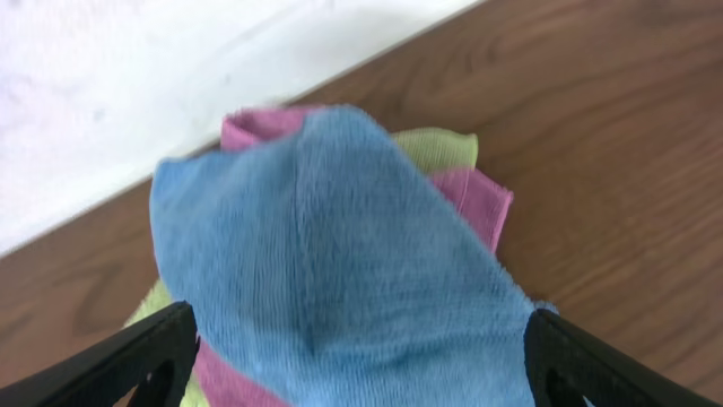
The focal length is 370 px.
which way do i move the gripper sideways to line up with the lime-green cloth near (441,150)?
Right
Using the wrist camera's axes, express the position of the purple cloth near (480,199) relative to the lime-green cloth near (441,150) as left/right, up/down and forward/back distances.
22 millimeters to the right, 31 millimeters down and 10 millimeters back
